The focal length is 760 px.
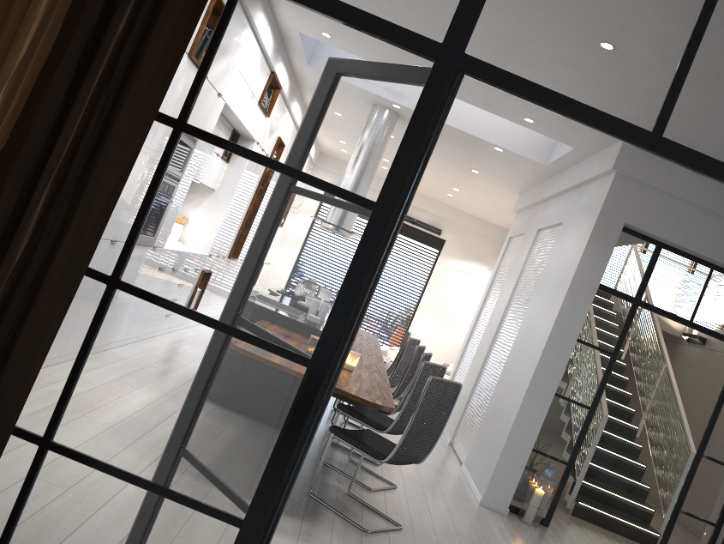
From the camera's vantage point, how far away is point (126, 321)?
2309mm

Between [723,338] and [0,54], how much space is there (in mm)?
6330

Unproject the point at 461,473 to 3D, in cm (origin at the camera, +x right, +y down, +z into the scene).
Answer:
(98, 197, 745)

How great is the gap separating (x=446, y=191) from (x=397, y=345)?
3.45m

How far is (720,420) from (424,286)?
8609mm

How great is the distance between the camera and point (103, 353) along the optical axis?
2309 mm

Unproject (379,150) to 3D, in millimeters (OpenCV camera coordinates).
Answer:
(55, -369, 2310)

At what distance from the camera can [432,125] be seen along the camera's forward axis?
2298 mm

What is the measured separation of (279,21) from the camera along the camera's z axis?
2.31 meters

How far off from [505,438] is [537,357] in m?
0.75

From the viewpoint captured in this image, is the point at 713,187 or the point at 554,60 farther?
the point at 713,187

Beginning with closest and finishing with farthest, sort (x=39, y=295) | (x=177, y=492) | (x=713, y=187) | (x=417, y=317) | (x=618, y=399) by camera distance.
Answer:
(x=39, y=295) < (x=177, y=492) < (x=713, y=187) < (x=618, y=399) < (x=417, y=317)

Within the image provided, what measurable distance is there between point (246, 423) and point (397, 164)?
0.91 meters

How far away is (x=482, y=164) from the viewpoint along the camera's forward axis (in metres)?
9.79

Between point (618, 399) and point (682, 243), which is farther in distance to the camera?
point (618, 399)

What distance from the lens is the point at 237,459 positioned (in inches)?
90.7

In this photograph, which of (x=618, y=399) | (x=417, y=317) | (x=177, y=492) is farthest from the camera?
(x=417, y=317)

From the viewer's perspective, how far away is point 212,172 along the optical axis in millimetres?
2311

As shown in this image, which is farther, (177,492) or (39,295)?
(177,492)

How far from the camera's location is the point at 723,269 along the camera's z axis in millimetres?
6657

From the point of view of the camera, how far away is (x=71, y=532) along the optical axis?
230 cm

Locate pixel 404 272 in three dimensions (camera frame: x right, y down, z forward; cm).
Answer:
(86, 1, 1523)

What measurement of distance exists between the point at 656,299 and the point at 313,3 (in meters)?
5.27
